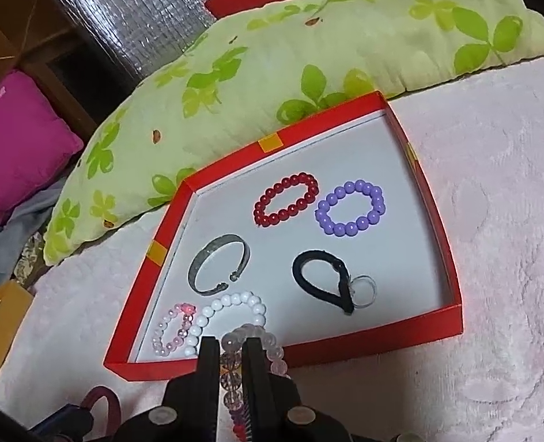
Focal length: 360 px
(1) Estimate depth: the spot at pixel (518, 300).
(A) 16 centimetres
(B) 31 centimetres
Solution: (A) 16 centimetres
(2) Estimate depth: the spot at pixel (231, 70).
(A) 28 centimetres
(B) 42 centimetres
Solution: (B) 42 centimetres
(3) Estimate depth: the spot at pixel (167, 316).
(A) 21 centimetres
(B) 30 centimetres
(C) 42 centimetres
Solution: (B) 30 centimetres
